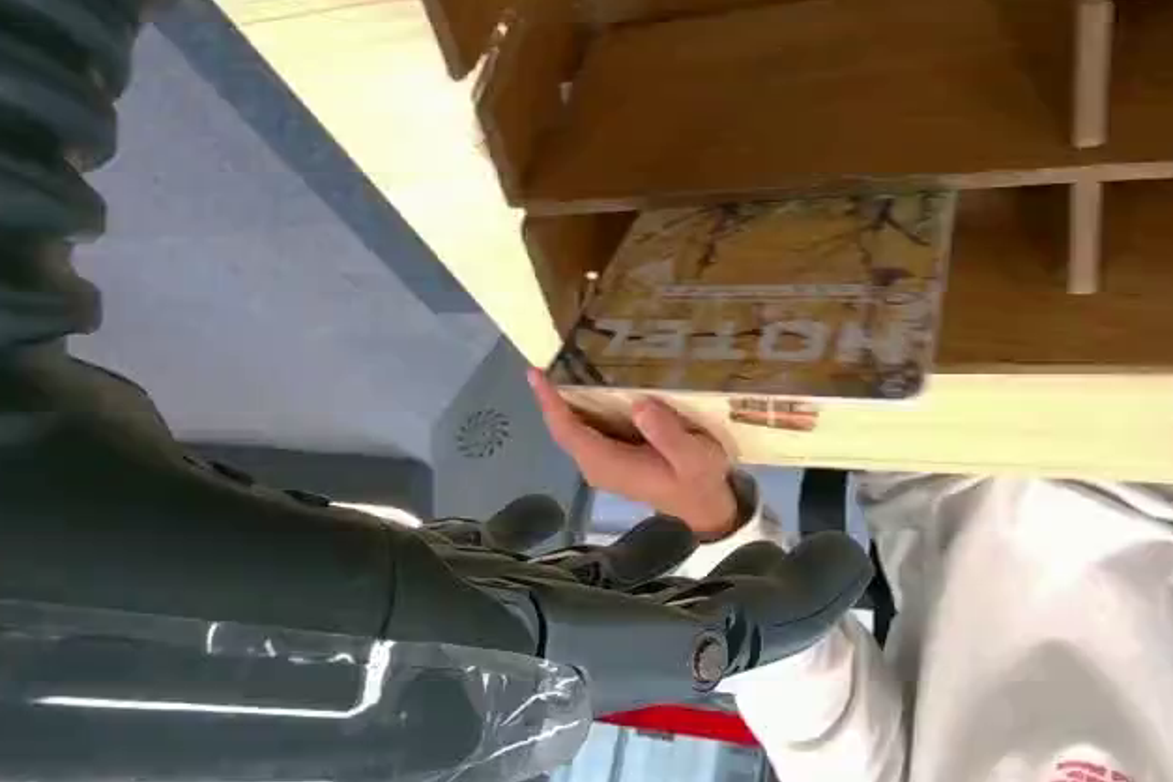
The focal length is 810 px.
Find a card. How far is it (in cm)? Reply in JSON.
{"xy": [754, 296], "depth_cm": 12.1}
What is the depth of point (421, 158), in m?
0.34
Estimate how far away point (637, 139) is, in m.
0.16
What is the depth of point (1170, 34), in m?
0.13
